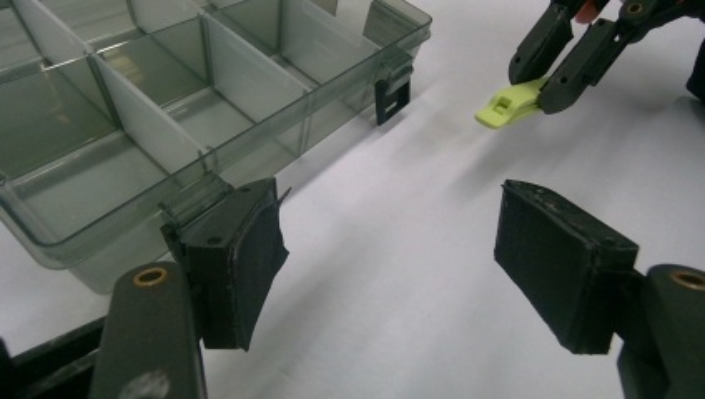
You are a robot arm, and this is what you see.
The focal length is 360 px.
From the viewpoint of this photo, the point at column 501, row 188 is 7.6 in away.
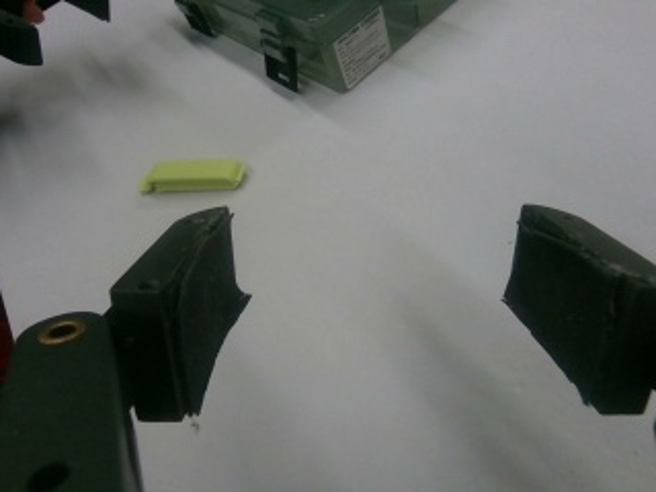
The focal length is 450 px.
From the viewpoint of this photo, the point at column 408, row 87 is 9.1 in away.
